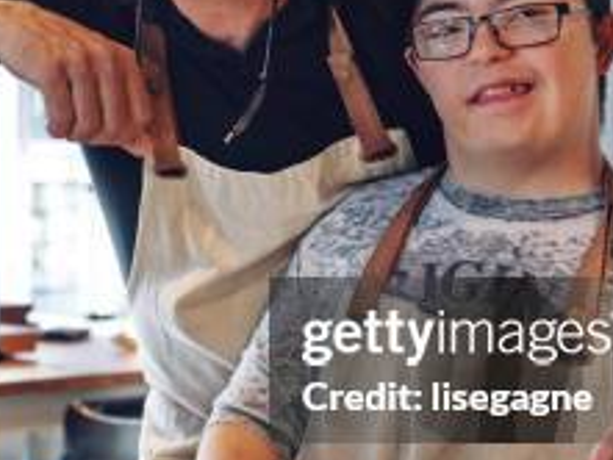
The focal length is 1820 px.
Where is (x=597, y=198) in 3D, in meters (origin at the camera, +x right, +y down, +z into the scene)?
(0.29, -0.03, 1.84)

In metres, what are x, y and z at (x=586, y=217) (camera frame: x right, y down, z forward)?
(0.27, -0.01, 1.82)

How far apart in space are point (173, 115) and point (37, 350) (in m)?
2.63

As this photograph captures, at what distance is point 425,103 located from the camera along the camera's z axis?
1979 millimetres

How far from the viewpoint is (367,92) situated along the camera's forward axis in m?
1.98

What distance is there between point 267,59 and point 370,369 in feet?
1.27

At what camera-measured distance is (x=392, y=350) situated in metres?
1.85

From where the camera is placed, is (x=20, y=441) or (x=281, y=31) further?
(x=20, y=441)

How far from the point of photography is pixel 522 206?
184 cm

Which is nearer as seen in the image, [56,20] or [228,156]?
[56,20]

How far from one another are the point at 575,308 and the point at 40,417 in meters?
2.47

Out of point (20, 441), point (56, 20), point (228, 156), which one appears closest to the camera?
point (56, 20)

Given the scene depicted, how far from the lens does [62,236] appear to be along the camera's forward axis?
7735 millimetres

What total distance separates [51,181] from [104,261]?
0.44 meters

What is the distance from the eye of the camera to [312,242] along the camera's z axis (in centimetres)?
192

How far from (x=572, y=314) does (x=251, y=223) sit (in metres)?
0.38

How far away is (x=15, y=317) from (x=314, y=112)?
2.94 metres

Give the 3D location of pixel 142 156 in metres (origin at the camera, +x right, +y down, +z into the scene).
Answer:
(-0.18, -0.08, 2.01)

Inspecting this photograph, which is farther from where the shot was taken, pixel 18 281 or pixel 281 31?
pixel 18 281

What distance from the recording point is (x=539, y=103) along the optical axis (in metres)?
1.81

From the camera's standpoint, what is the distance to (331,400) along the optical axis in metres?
1.83

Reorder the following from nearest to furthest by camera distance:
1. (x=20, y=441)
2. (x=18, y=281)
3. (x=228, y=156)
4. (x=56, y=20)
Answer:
(x=56, y=20) → (x=228, y=156) → (x=20, y=441) → (x=18, y=281)

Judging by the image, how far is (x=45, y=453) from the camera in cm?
473
